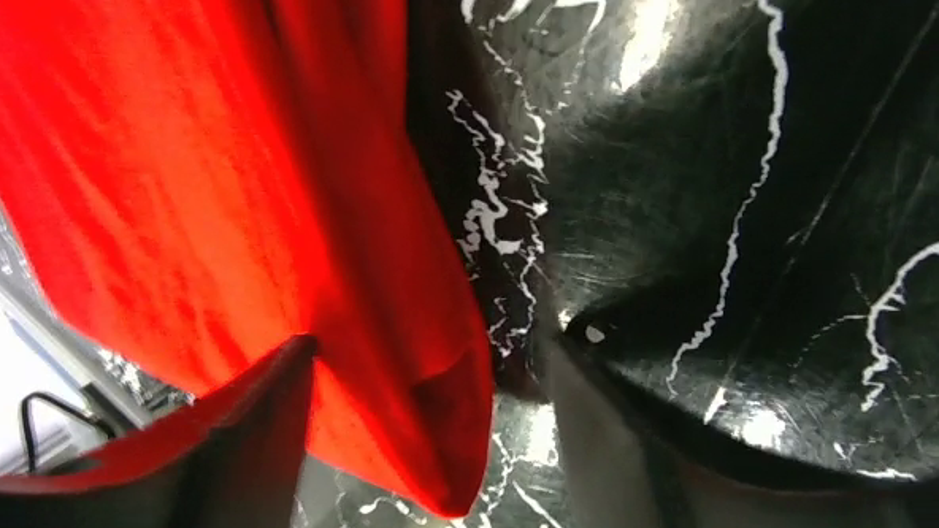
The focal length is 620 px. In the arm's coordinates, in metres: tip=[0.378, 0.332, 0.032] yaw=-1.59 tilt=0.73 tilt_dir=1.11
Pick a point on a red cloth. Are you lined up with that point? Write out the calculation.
Red cloth: at (165, 62)
Going straight down, the gripper lands at: (430, 347)
Error right in the picture ≈ -0.079 m
Error up in the picture ≈ 0.056 m
Picture right, in the arm's axes = (cos(yaw), sin(yaw)) = (cos(-1.59), sin(-1.59)) = (-0.019, -1.000)
Picture up, in the arm's axes = (-sin(yaw), cos(yaw)) = (1.000, -0.019)
Move = error right × picture right + error up × picture up = -0.079 × (-0.019, -1.000) + 0.056 × (1.000, -0.019) = (0.058, 0.078) m
New position = tip + move = (0.378, 0.332) + (0.058, 0.078) = (0.436, 0.410) m
Length of the move = √(0.058² + 0.078²) = 0.097 m
Lined up (within 0.02 m)? 0.097 ≥ 0.02, so no
